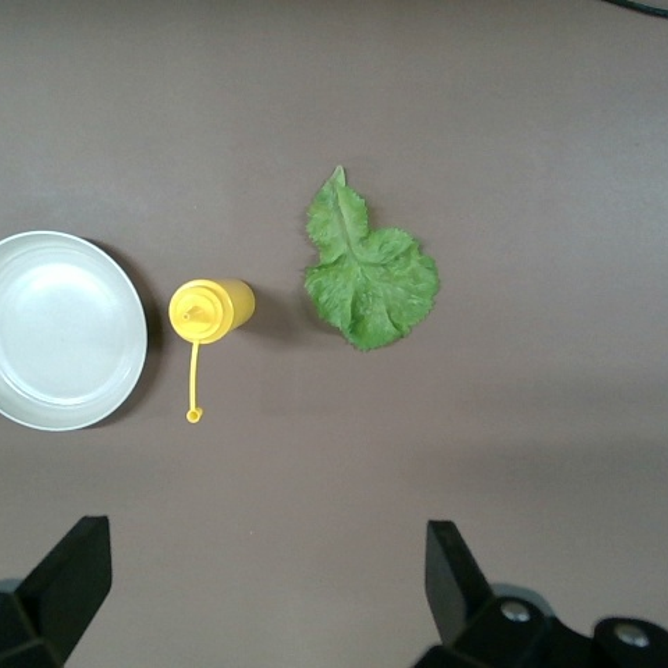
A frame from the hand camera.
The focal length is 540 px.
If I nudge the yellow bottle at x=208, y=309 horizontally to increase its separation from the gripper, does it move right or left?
Left
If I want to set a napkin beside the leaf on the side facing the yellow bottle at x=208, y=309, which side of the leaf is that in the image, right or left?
Left
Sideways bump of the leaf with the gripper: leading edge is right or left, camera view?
Right
